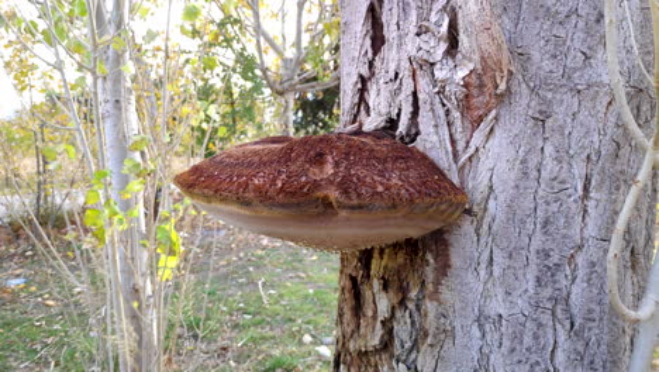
**What is the longest measurement of the brown fungus cap near (327,190)?**
About 10.2 inches.

